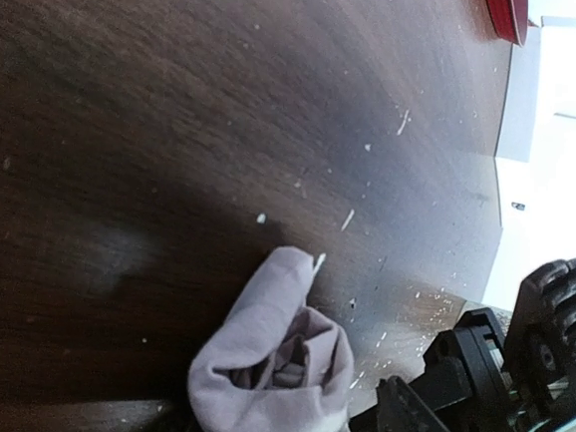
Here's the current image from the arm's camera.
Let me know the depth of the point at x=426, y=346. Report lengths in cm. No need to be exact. 31 centimeters
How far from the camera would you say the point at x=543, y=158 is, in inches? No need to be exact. 27 inches
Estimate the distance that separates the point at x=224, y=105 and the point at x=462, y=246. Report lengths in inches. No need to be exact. 13 inches
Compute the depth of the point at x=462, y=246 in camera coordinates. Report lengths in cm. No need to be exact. 32 centimeters
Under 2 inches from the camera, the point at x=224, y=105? No
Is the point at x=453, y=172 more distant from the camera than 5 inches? Yes
